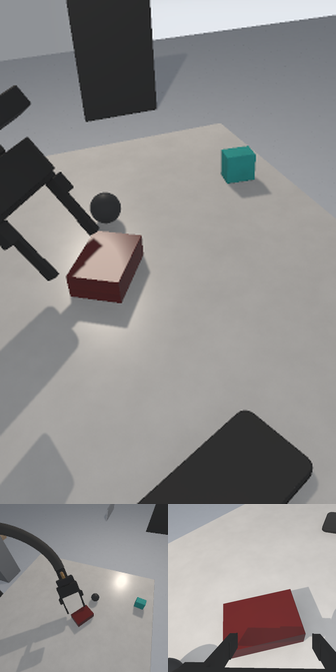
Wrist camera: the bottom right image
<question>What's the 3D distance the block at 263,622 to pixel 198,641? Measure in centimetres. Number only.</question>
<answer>9.8</answer>
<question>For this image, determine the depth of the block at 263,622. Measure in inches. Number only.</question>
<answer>6.5</answer>
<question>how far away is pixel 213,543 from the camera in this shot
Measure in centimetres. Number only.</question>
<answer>33.8</answer>
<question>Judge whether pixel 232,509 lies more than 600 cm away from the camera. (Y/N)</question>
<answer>N.</answer>
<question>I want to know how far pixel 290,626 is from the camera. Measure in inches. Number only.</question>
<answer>6.1</answer>
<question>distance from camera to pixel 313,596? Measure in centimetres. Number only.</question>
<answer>20.5</answer>
